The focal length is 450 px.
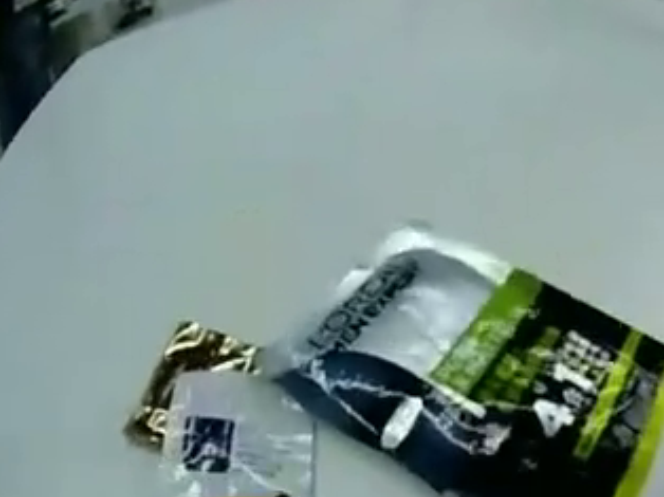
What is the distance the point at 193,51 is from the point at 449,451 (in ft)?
1.923

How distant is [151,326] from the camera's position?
0.222m

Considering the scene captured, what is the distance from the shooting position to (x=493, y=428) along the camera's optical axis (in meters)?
0.151

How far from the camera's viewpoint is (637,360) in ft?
0.517

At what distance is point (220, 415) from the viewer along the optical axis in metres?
0.174

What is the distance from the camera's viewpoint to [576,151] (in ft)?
0.923

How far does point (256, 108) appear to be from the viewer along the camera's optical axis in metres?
0.377

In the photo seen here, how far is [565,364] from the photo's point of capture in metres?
0.165

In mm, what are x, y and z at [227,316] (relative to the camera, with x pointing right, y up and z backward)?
(-54, -31, -217)

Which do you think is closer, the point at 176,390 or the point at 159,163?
the point at 176,390

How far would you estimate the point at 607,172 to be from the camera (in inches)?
10.31

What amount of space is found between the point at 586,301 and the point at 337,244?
0.434ft

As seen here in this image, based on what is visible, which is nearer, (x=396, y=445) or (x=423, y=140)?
(x=396, y=445)

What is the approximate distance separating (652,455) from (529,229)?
5.47 inches

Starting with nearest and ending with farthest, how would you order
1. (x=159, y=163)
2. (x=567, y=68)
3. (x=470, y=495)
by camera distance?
(x=470, y=495) < (x=159, y=163) < (x=567, y=68)

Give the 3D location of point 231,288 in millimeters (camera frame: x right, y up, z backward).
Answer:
(-54, -19, -230)

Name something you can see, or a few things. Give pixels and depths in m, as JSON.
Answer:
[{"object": "gold sachet", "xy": [182, 356], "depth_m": 0.204}, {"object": "large green-and-black pouch", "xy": [491, 400], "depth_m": 0.160}]

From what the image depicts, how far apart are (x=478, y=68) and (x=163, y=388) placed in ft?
1.250
